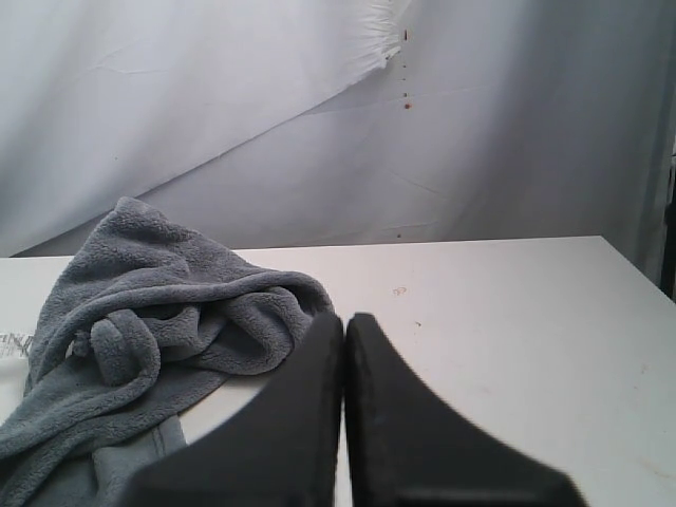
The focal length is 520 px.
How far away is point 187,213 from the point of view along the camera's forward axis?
3.102 ft

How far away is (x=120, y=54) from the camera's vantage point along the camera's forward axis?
2.626 feet

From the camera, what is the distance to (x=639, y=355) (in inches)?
17.97

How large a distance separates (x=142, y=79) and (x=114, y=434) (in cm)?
60.3

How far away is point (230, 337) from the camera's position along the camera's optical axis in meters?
0.461

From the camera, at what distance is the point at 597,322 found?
19.91 inches

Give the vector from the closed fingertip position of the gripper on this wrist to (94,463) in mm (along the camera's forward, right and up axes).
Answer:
(240, -168, -125)

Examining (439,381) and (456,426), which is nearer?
(456,426)

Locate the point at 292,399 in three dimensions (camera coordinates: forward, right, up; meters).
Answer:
(0.078, -0.007, -0.025)

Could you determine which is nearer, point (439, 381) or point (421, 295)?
point (439, 381)

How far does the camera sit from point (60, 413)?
363 mm

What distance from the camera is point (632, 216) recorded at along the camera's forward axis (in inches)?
33.63

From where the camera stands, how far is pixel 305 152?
2.811 feet

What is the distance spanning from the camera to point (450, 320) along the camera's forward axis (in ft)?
1.718

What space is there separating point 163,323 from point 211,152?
0.502 m

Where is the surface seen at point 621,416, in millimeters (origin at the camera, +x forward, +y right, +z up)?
(392, 212, -138)

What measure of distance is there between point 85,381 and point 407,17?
60.6cm

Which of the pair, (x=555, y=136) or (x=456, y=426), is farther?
(x=555, y=136)

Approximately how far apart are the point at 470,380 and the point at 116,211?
14.28 inches

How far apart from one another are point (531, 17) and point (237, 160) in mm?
494

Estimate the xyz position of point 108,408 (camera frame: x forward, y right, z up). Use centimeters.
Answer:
(37.7, -16.4, -12.7)

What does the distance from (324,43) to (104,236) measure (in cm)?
43.5

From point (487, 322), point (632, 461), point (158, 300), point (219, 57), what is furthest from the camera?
point (219, 57)

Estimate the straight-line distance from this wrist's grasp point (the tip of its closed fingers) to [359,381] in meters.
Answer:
0.034

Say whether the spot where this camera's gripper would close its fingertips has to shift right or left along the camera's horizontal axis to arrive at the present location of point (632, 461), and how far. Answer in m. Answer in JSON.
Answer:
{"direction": "right", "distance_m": 0.197}

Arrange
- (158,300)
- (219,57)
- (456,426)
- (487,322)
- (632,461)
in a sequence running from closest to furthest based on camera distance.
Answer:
(456,426), (632,461), (158,300), (487,322), (219,57)

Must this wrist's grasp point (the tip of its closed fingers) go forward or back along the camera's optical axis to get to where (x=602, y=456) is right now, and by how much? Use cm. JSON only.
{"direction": "forward", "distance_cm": 23.9}
